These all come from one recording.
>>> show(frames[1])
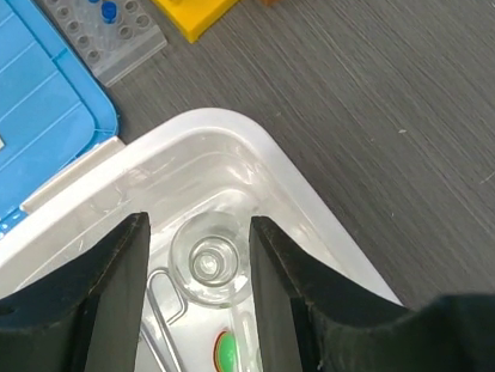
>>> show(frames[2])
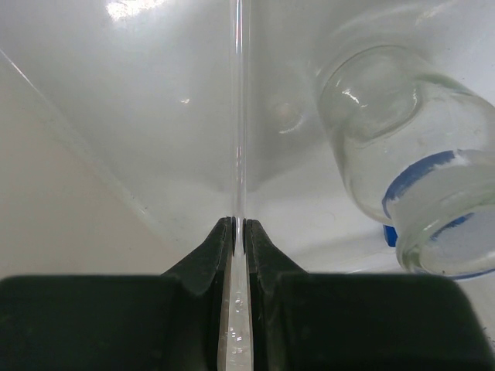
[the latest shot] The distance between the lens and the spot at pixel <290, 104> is 13.4 centimetres.
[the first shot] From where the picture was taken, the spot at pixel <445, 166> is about 43.5 centimetres away.
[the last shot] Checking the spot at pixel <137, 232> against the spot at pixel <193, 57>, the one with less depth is the spot at pixel <193, 57>.
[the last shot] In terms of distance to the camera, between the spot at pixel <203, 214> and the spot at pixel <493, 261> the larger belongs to the spot at pixel <203, 214>.
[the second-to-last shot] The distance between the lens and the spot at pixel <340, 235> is 25.7 centimetres.
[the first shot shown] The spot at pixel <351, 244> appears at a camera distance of 25.7 centimetres.
